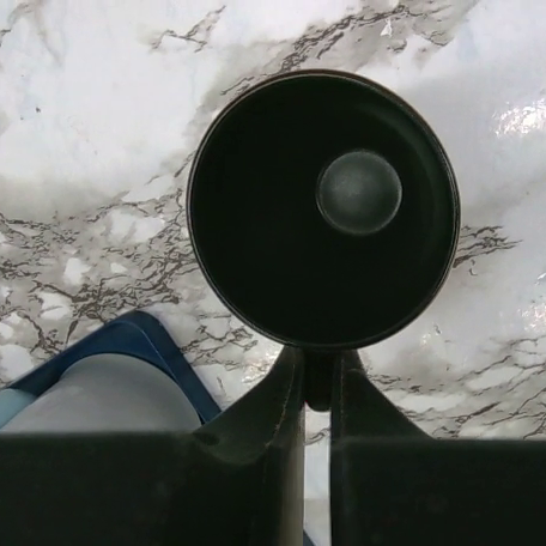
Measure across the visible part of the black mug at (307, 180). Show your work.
Real span ≈ 6.6 cm
Endpoints: (260, 84), (386, 337)
Span in pixels = √((386 − 260)² + (337 − 84)²) = 283 px
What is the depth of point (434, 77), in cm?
17.7
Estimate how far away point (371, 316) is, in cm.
12.7
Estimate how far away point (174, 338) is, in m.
0.23
